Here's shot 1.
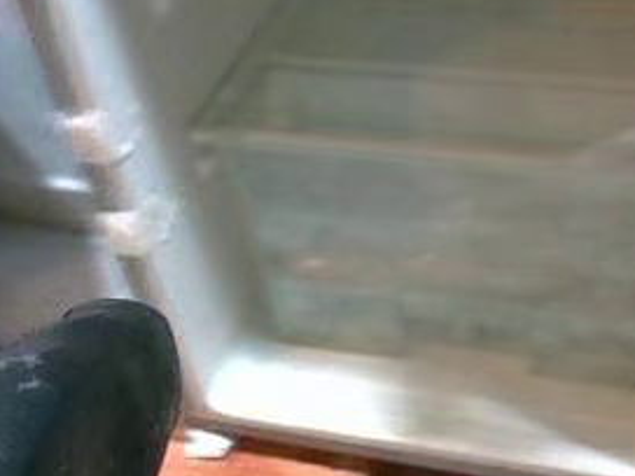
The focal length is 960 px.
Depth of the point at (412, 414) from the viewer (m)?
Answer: 0.745 m
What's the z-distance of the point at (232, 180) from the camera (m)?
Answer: 0.723 m
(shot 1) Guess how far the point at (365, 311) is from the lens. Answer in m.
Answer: 0.774 m
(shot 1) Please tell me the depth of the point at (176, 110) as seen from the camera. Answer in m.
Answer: 0.667 m
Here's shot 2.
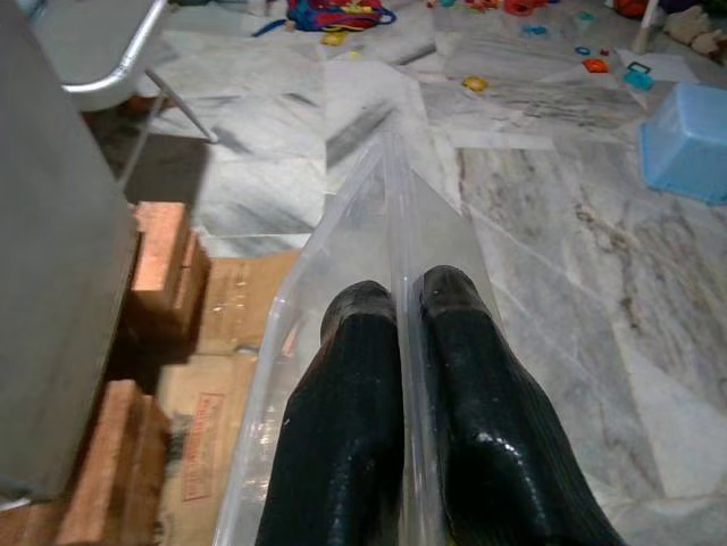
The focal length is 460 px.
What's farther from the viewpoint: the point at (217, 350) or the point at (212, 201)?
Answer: the point at (212, 201)
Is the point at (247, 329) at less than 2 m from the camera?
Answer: yes
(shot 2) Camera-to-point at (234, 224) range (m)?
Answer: 1.090 m
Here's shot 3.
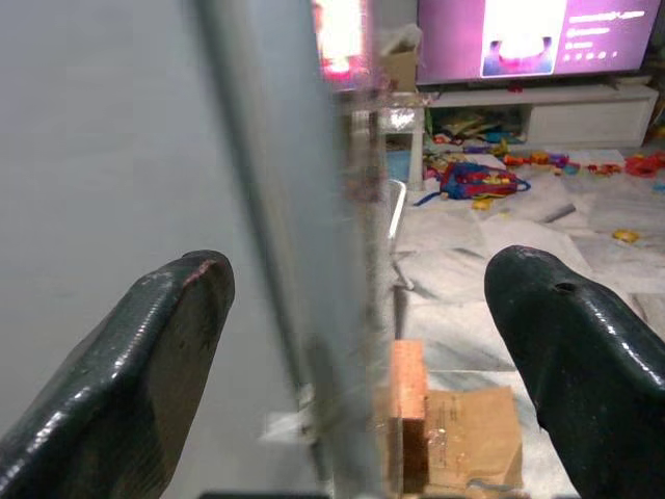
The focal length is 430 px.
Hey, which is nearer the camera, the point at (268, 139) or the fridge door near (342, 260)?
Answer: the point at (268, 139)
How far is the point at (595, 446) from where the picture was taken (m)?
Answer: 0.066 m
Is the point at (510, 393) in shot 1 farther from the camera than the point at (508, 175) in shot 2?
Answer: no
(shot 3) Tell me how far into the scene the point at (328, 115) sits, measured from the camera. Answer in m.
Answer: 0.162 m
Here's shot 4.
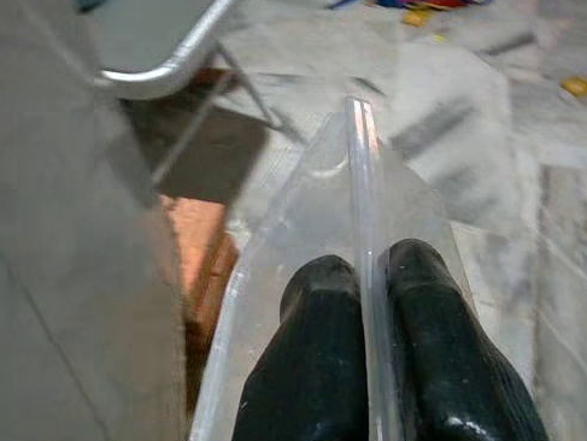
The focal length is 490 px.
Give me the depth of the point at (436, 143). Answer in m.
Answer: 1.183 m
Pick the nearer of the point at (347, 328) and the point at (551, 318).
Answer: the point at (347, 328)
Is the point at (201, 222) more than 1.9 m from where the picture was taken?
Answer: no
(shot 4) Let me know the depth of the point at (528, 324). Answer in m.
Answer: 0.888 m
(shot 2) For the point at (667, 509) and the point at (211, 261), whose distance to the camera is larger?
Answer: the point at (211, 261)
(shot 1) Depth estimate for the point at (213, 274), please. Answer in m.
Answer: 0.749 m
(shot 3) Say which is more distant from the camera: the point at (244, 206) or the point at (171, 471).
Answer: the point at (244, 206)
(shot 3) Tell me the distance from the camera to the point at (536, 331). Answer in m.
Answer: 0.081 m
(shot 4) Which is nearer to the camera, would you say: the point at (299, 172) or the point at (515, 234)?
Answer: the point at (299, 172)
